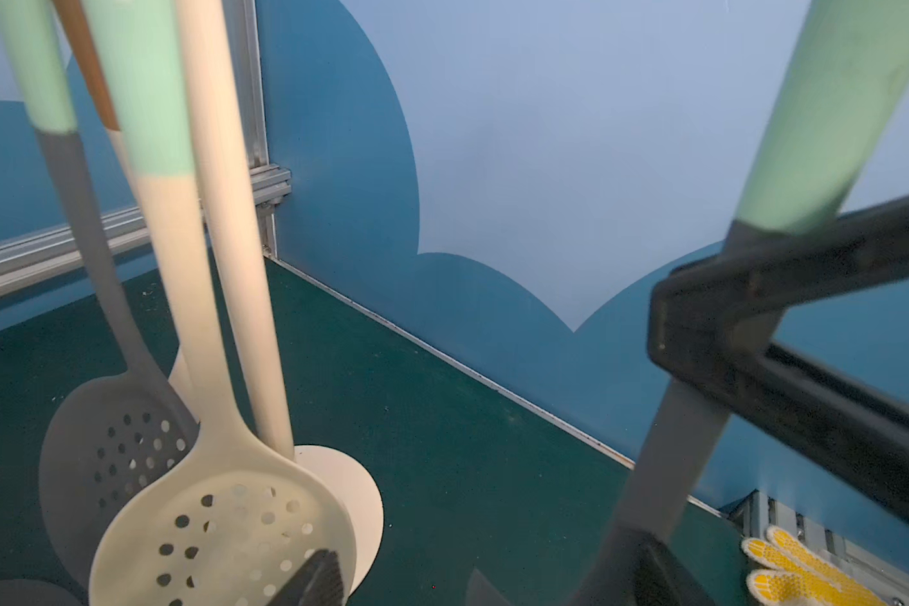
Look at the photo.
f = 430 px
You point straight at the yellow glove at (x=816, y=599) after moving 29 cm right and 30 cm down.
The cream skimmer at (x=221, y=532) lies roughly 16 cm from the fingertips.
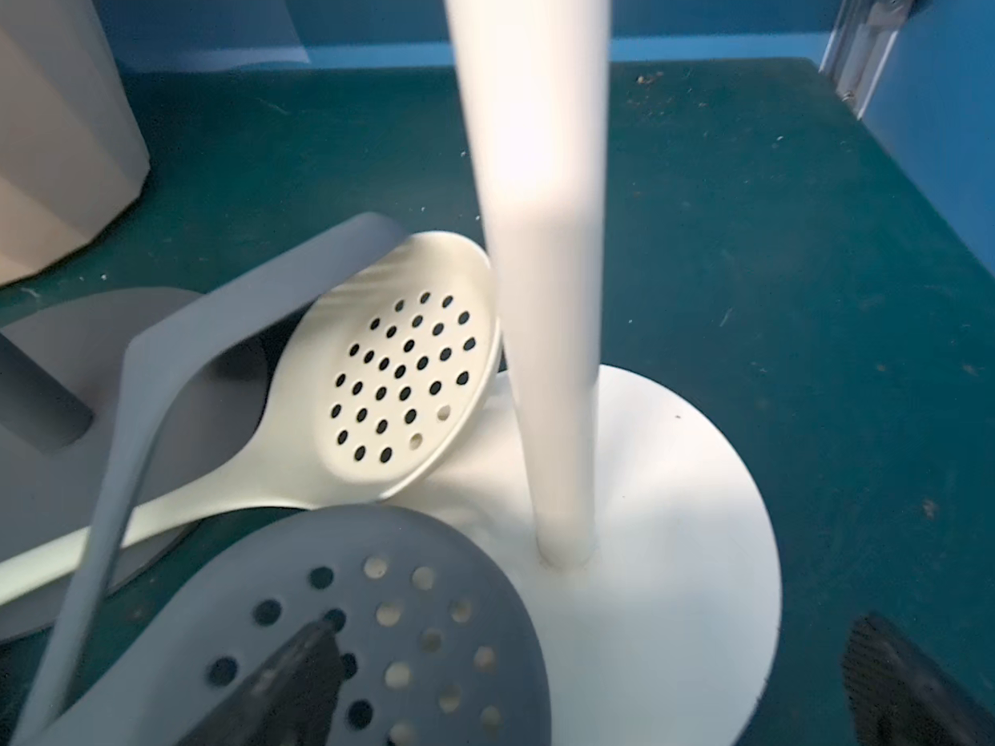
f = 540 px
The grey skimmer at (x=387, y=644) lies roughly 6 cm from the fingertips.
